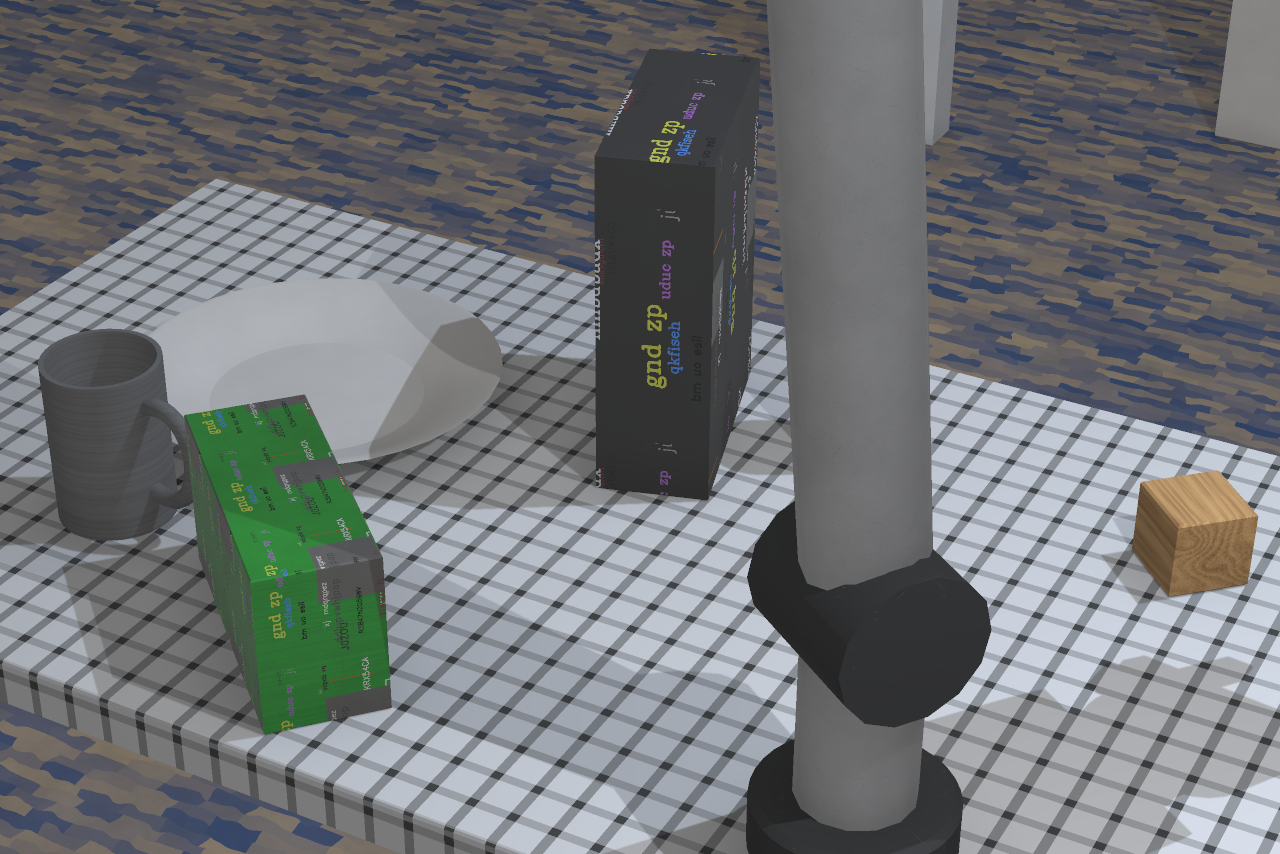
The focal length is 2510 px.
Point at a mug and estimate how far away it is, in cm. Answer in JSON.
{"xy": [112, 434], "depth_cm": 137.2}
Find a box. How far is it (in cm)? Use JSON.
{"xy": [674, 271], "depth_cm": 137.1}
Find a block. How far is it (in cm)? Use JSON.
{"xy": [1194, 533], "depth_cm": 134.5}
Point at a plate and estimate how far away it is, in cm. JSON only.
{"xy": [337, 355], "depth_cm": 157.8}
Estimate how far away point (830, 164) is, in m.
0.962
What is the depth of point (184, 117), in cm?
355.2
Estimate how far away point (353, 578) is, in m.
1.230
